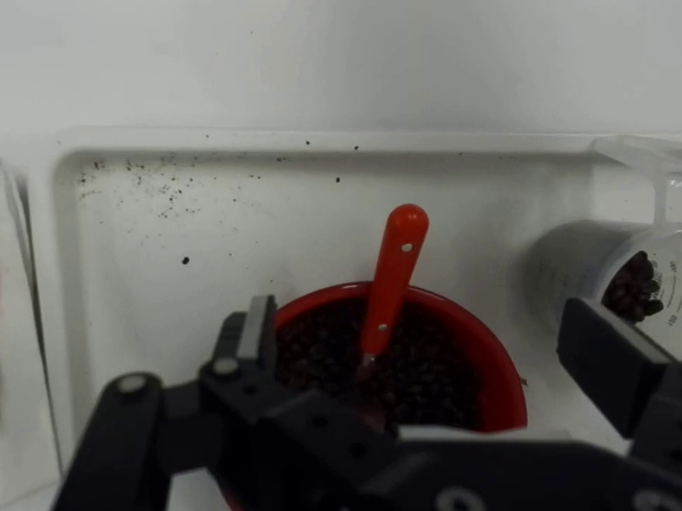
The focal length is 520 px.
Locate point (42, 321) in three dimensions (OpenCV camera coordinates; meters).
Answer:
(-0.164, 0.036, 0.279)

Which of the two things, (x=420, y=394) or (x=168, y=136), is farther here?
(x=420, y=394)

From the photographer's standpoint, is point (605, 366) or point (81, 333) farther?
point (81, 333)

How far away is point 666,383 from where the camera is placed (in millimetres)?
117

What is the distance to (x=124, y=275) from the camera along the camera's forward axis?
0.979ft

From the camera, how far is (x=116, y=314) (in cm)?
30.3

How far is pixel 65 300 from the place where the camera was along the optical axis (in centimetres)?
28.3

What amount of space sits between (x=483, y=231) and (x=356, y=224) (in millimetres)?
75

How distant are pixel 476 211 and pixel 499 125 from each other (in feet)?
0.166

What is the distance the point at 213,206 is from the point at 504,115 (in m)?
0.174

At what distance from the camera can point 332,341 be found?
28.8 centimetres

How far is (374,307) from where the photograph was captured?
0.252 meters

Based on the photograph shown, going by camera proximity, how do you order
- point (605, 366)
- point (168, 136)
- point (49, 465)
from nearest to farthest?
1. point (605, 366)
2. point (168, 136)
3. point (49, 465)

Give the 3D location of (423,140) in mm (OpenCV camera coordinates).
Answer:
(43, -61, 278)

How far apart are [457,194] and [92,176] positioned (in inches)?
8.16

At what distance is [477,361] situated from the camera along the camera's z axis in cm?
27.4

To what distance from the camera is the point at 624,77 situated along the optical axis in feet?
0.992
